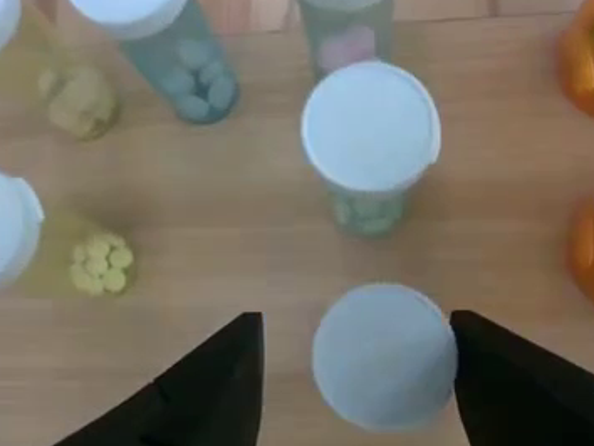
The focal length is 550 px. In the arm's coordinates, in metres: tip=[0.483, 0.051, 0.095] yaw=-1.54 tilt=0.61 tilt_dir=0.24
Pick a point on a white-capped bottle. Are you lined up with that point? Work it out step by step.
White-capped bottle: at (383, 357)
Spot straight below the gripper: (368, 341)
Gap right in the picture ≈ 0.003 m
Gap up in the picture ≈ -0.004 m
Picture right, in the arm's axes = (cos(yaw), sin(yaw)) = (cos(-1.54), sin(-1.54)) = (0.031, -1.000)
Picture up, in the arm's axes = (-sin(yaw), cos(yaw)) = (1.000, 0.031)
Move = gap right × picture right + gap up × picture up = 0.003 × (0.031, -1.000) + (-0.004) × (1.000, 0.031) = (-0.004, -0.003) m
Goal = tip + move = (0.483, 0.051) + (-0.004, -0.003) = (0.479, 0.048) m
Distance to move = √((-0.004)² + (-0.003)²) = 0.005 m
Lined up (within 0.02 m)? 0.005 < 0.02, so yes
